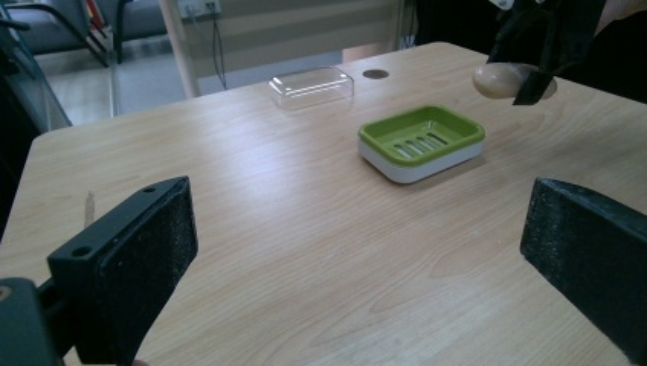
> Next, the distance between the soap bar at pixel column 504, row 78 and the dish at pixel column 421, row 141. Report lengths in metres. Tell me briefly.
Approximately 0.107 m.
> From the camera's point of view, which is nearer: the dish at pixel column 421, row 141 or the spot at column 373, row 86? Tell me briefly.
the dish at pixel column 421, row 141
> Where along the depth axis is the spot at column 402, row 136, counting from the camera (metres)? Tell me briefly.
About 0.408 m from the camera.
